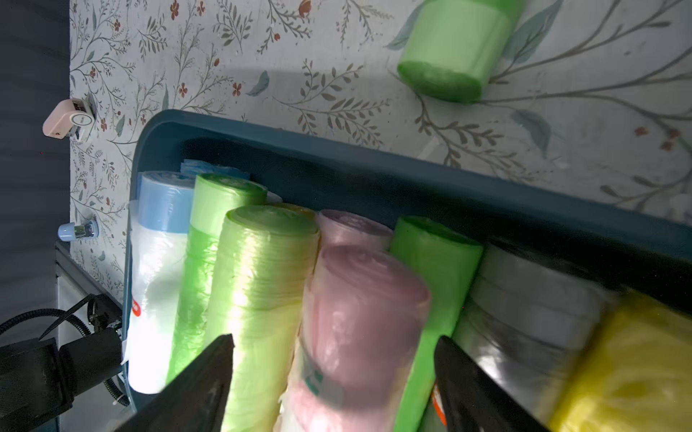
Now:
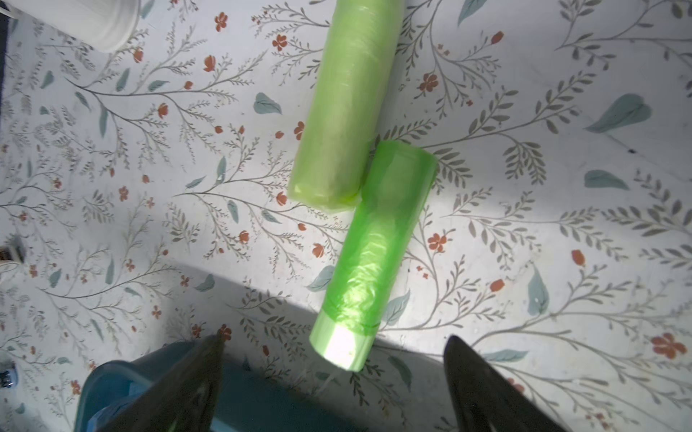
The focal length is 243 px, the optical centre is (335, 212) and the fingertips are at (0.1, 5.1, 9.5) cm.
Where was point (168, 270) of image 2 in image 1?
[219, 83]
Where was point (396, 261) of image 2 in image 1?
out of view
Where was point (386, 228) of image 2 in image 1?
out of view
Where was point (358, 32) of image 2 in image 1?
out of view
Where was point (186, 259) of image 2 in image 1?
[238, 62]
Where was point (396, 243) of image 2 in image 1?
out of view
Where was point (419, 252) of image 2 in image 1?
out of view
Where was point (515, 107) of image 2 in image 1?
out of view
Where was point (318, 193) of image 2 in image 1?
out of view
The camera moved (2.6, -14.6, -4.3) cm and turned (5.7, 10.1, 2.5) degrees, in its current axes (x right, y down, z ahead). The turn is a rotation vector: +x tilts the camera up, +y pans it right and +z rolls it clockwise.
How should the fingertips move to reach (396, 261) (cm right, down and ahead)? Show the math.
In image 1: out of view, so can't triangulate
Depth by eye ≈ 15.8 cm
Right of the camera ≈ 4.0 cm
Down from the camera ≈ 3.0 cm
From the fingertips = (right, down, depth) − fingertips = (4.0, 3.0, 15.8) − (0.1, 5.1, 9.5) = (3.9, -2.1, 6.3) cm
Between the fingers? no
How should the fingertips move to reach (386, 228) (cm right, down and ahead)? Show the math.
In image 1: out of view, so can't triangulate
Depth by eye ≈ 15.5 cm
Right of the camera = (x − centre x) × depth / focal length = (386 − 335) × 15.5 / 243 = 3.3 cm
Down from the camera = (y − centre y) × depth / focal length = (228 − 212) × 15.5 / 243 = 1.0 cm
From the fingertips = (right, down, depth) − fingertips = (3.3, 1.0, 15.5) − (0.1, 5.1, 9.5) = (3.2, -4.1, 6.0) cm
Between the fingers? no
